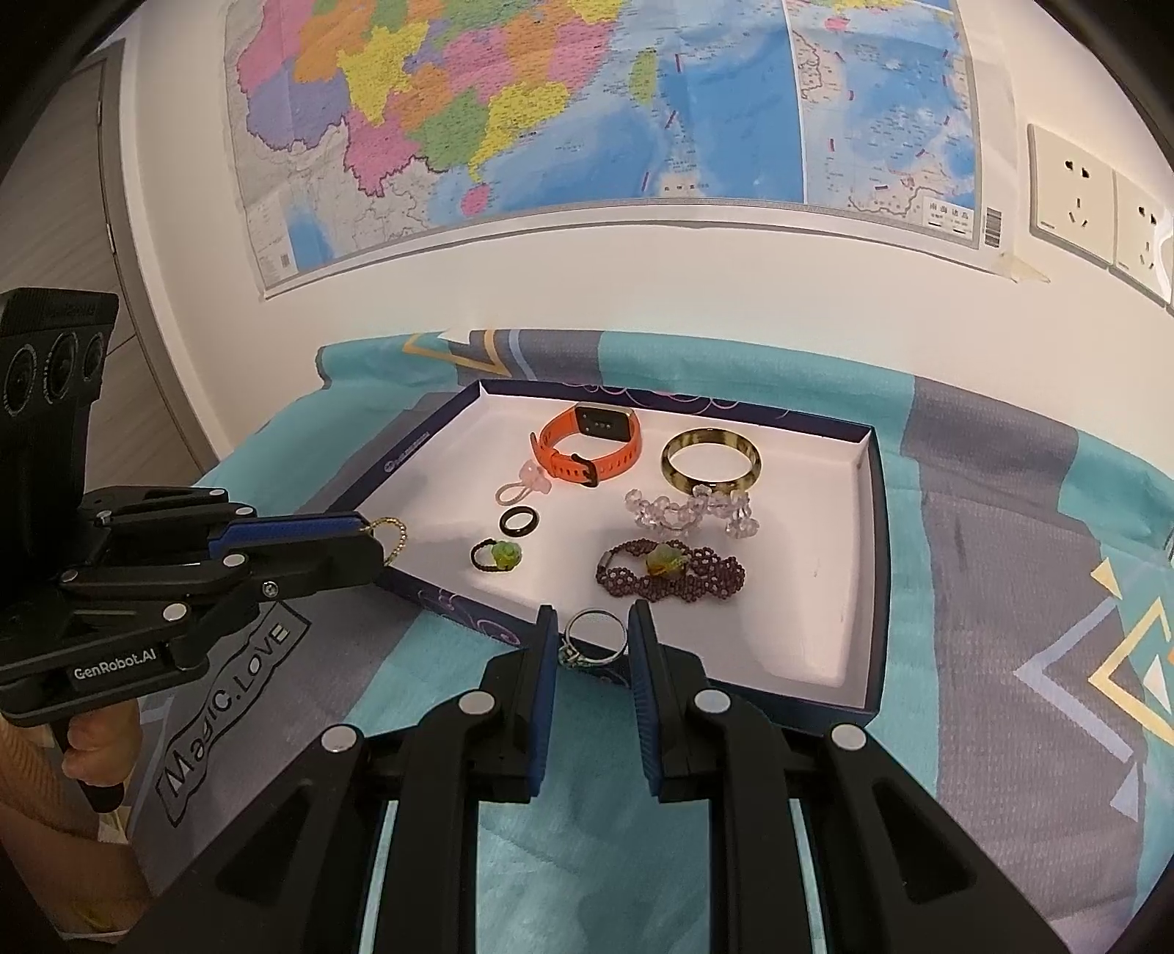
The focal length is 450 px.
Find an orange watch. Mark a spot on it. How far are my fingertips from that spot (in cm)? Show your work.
Where the fingertips would meet: at (593, 631), depth ≈ 12.9 cm
Orange watch: at (585, 419), depth ≈ 30.6 cm
Ahead = object depth - fingertip depth = 30.6 - 12.9 = 17.7 cm
Right of the fingertips ≈ -0.4 cm
Down from the fingertips ≈ -9.7 cm
Straight-line distance = √(ahead² + right² + down²) = √(17.7² + (-0.4)² + (-9.7)²) = 20.2 cm
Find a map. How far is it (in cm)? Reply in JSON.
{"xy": [617, 130], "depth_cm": 24.8}
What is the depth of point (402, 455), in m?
0.294
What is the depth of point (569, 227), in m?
0.321
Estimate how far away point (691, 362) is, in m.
0.331
